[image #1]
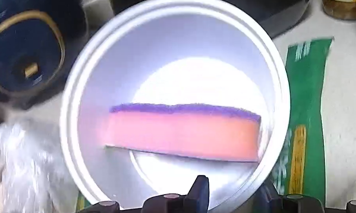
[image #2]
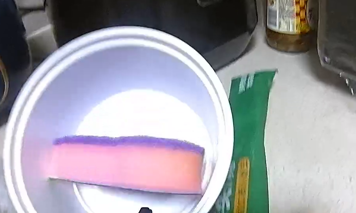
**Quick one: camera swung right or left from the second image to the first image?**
left

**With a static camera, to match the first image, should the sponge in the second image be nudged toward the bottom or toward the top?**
toward the top

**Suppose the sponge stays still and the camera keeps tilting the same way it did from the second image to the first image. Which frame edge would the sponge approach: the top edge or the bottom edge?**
the top edge

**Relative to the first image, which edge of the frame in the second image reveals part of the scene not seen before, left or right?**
right

